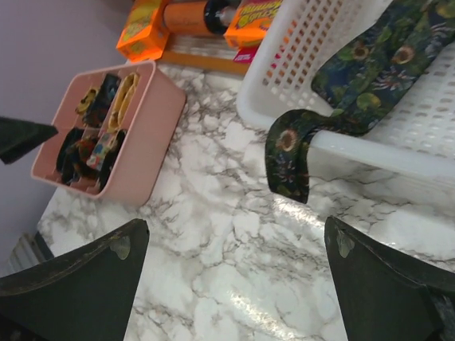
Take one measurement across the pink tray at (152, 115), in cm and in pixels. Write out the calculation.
Physical size: about 23.3 cm
Opposite edges: (86, 195), (135, 64)
Size in pixels = sqrt((135 - 86)^2 + (195 - 64)^2) = 140 px
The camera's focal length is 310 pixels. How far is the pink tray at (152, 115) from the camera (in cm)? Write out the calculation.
Depth = focal length * physical size / size in pixels = 310 * 23.3 / 140 = 51.6 cm
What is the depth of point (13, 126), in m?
0.324
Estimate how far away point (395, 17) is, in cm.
30.9
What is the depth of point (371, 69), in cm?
31.6
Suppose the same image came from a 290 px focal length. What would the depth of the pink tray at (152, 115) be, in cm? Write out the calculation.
Depth = focal length * physical size / size in pixels = 290 * 23.3 / 140 = 48.3 cm
